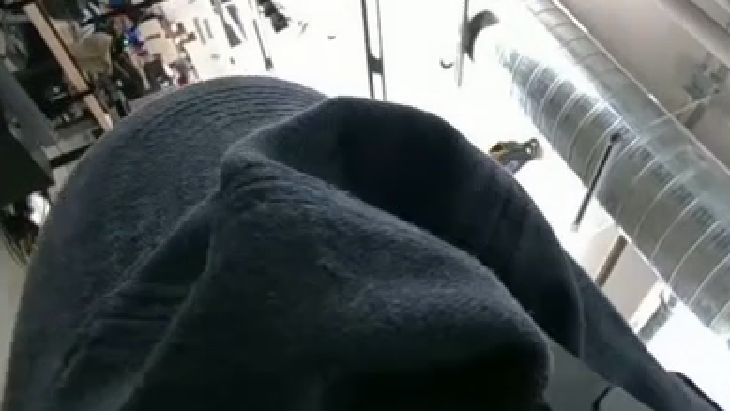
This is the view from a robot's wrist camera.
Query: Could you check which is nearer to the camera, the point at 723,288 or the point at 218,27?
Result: point at 723,288
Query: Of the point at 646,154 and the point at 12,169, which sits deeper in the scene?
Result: point at 12,169
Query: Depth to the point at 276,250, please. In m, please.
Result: 0.08
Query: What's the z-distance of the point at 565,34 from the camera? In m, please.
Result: 2.97
